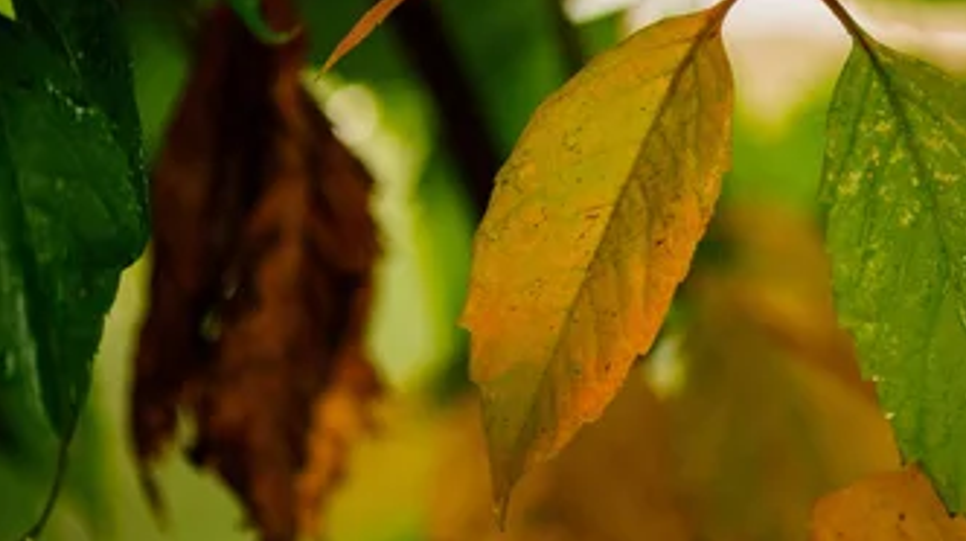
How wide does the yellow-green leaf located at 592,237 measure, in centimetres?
That'd be about 2.9 cm.

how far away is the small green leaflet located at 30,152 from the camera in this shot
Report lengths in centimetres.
Looks like 32.9 cm.

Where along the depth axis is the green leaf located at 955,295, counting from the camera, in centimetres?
It's roughly 32.2 cm from the lens.

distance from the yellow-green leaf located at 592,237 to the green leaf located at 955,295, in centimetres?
My estimate is 5.1 cm.

